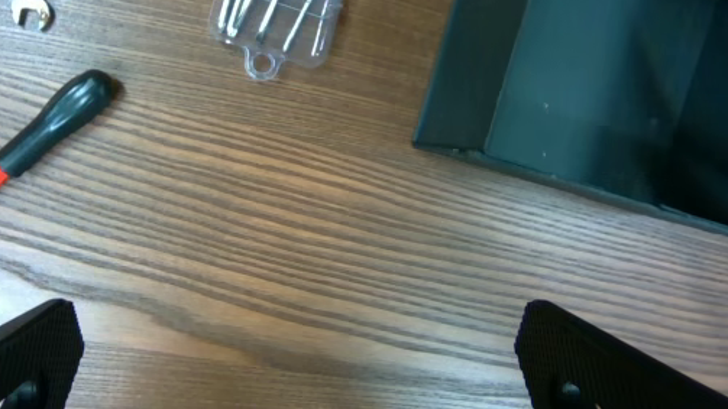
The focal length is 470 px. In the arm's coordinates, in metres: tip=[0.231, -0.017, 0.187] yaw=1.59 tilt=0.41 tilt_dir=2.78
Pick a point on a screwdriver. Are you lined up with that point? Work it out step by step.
Screwdriver: pixel (81, 98)
Spot straight below the gripper: (249, 185)
Gap right in the picture ≈ -0.092 m
Gap up in the picture ≈ 0.052 m
Picture right, in the arm's axes = (cos(yaw), sin(yaw)) = (cos(1.59), sin(1.59)) = (-0.019, 1.000)
Picture up, in the arm's axes = (-sin(yaw), cos(yaw)) = (-1.000, -0.019)
Move = gap right × picture right + gap up × picture up = -0.092 × (-0.019, 1.000) + 0.052 × (-1.000, -0.019) = (-0.050, -0.093) m
Goal = tip + move = (0.231, -0.017) + (-0.050, -0.093) = (0.181, -0.110) m
Length of the move = √((-0.050)² + (-0.093)²) = 0.106 m
Lined up (within 0.02 m)? 0.106 ≥ 0.02, so no
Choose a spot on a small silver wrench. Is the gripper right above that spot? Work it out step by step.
Small silver wrench: pixel (28, 0)
Spot straight below the gripper: (249, 185)
Gap right in the picture ≈ -0.124 m
Gap up in the picture ≈ 0.106 m
Picture right, in the arm's axes = (cos(yaw), sin(yaw)) = (cos(1.59), sin(1.59)) = (-0.019, 1.000)
Picture up, in the arm's axes = (-sin(yaw), cos(yaw)) = (-1.000, -0.019)
Move = gap right × picture right + gap up × picture up = -0.124 × (-0.019, 1.000) + 0.106 × (-1.000, -0.019) = (-0.104, -0.126) m
Goal = tip + move = (0.231, -0.017) + (-0.104, -0.126) = (0.127, -0.143) m
Length of the move = √((-0.104)² + (-0.126)²) = 0.163 m
Lined up (within 0.02 m)? 0.163 ≥ 0.02, so no
